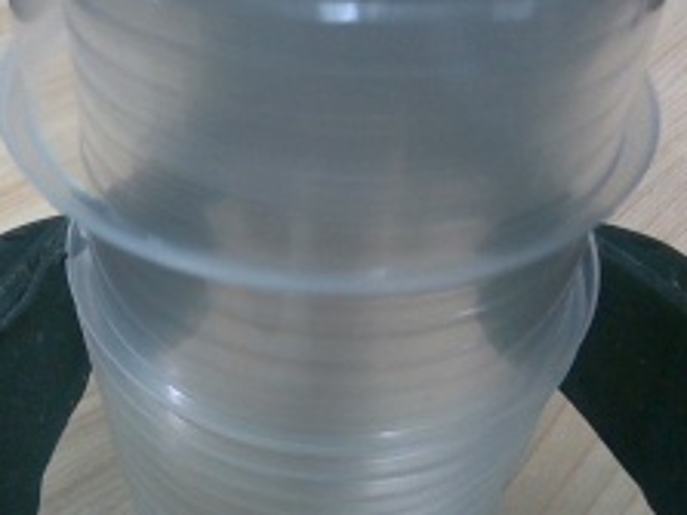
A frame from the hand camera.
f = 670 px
<question>Would point (673, 396) be more than 14 cm from the camera in this shot? Yes or no?</question>
<answer>No</answer>
<question>How far away does point (605, 485) sit from the point where this was shot? Roughly is fine.</question>
<answer>Maybe 17 cm.</answer>
<question>Is point (269, 214) further away from the camera than point (679, 124)? Yes or no?</question>
<answer>No</answer>
<question>Estimate the distance between the camera and point (405, 380). Roughly is fine.</question>
<answer>It's roughly 8 cm from the lens.</answer>
